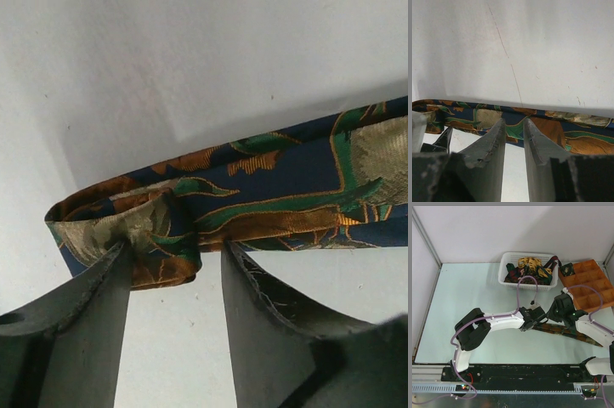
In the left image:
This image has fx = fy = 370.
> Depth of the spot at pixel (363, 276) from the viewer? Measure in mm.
145 mm
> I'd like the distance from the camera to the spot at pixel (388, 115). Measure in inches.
4.6 in
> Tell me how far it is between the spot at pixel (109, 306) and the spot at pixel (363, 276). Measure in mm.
100 mm
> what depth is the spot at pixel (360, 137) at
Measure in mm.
117 mm
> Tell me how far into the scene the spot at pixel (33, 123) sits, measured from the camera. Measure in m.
0.187 m
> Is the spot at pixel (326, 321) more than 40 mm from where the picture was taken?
Yep
